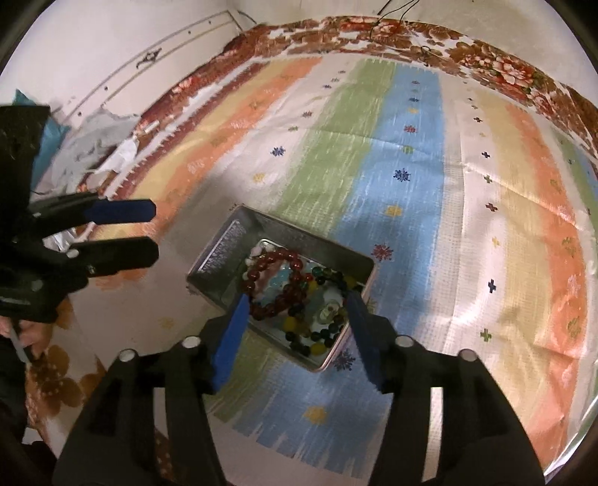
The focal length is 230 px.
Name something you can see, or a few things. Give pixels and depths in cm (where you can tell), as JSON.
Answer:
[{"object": "dark red bead bracelet", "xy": [277, 258]}, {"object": "rectangular metal tin", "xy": [221, 249], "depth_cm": 21.4}]

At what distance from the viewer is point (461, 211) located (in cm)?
23.3

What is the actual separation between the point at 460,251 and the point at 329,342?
17.4cm

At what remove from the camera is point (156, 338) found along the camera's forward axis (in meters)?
0.227

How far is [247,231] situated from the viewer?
235mm

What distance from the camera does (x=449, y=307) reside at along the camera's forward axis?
0.183 meters

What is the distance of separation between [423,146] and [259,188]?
25.8cm

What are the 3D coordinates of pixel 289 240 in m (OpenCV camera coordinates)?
(-0.009, -0.002, 0.222)

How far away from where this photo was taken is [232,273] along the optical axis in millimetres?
244

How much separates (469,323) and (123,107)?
114.8 centimetres

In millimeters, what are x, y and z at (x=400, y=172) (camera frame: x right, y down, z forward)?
(137, -94, 279)

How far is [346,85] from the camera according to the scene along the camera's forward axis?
418 millimetres

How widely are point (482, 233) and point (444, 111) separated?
27.8 cm

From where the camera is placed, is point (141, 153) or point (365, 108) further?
point (141, 153)

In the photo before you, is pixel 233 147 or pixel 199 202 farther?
pixel 233 147

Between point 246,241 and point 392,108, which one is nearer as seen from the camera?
point 246,241

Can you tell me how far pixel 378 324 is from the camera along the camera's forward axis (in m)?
0.087

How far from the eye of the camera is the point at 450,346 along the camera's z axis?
165 mm
